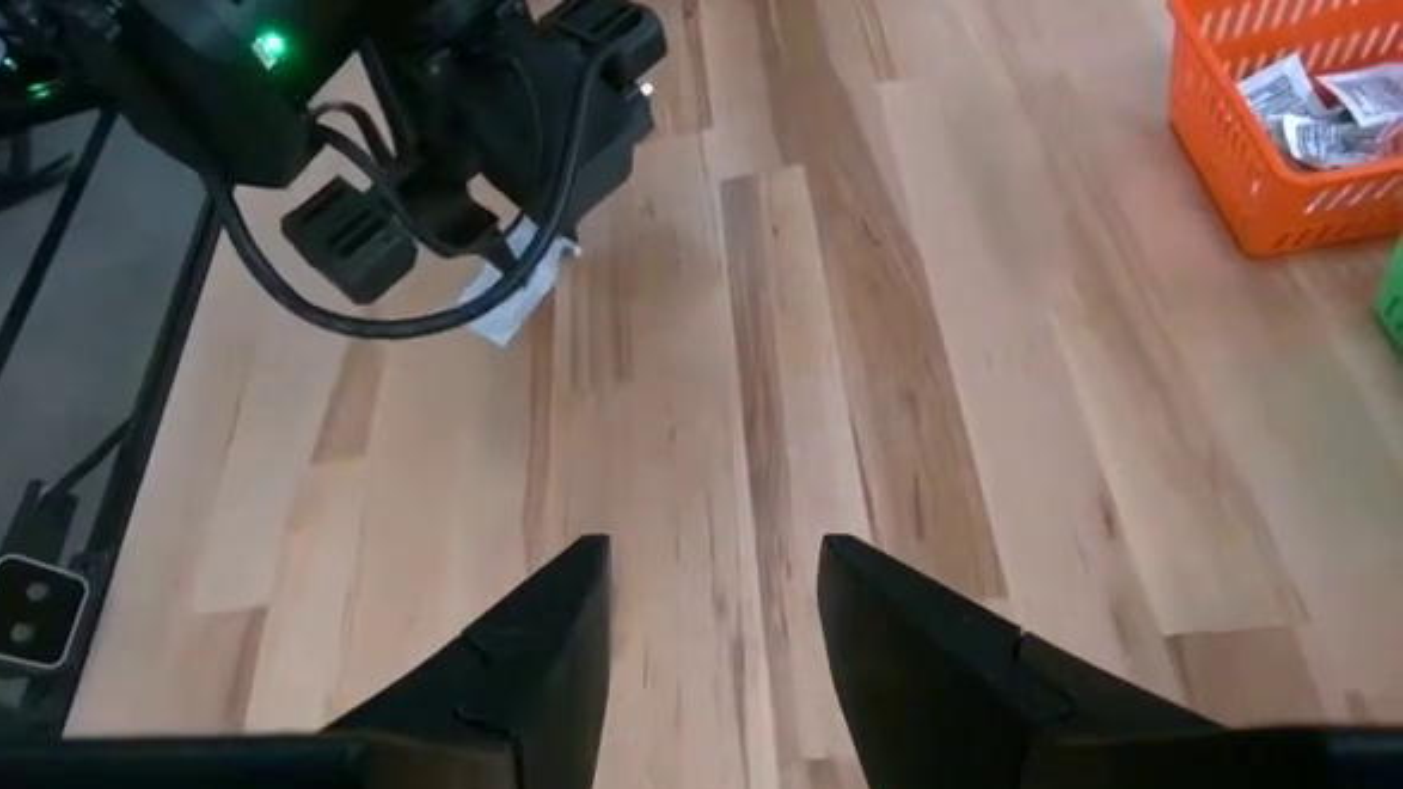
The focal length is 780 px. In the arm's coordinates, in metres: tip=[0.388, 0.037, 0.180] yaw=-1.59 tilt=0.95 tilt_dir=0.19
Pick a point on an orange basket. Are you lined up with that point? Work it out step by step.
Orange basket: pixel (1294, 206)
Going straight down, the gripper lands at: (838, 763)
Error right in the picture ≈ 0.186 m
Error up in the picture ≈ 0.173 m
Picture right, in the arm's axes = (cos(yaw), sin(yaw)) = (cos(-1.59), sin(-1.59)) = (-0.019, -1.000)
Picture up, in the arm's axes = (-sin(yaw), cos(yaw)) = (1.000, -0.019)
Move = error right × picture right + error up × picture up = 0.186 × (-0.019, -1.000) + 0.173 × (1.000, -0.019) = (0.169, -0.189) m
New position = tip + move = (0.388, 0.037) + (0.169, -0.189) = (0.557, -0.152) m
Distance to move = √(0.169² + (-0.189)²) = 0.254 m
Lined up (within 0.02 m)? 0.254 ≥ 0.02, so no
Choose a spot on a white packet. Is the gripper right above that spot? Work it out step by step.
White packet: pixel (1363, 87)
Going straight down, the gripper lands at: (838, 763)
Error right in the picture ≈ 0.248 m
Error up in the picture ≈ 0.251 m
Picture right, in the arm's axes = (cos(yaw), sin(yaw)) = (cos(-1.59), sin(-1.59)) = (-0.019, -1.000)
Picture up, in the arm's axes = (-sin(yaw), cos(yaw)) = (1.000, -0.019)
Move = error right × picture right + error up × picture up = 0.248 × (-0.019, -1.000) + 0.251 × (1.000, -0.019) = (0.246, -0.253) m
New position = tip + move = (0.388, 0.037) + (0.246, -0.253) = (0.634, -0.216) m
Distance to move = √(0.246² + (-0.253)²) = 0.353 m
Lined up (within 0.02 m)? 0.353 ≥ 0.02, so no
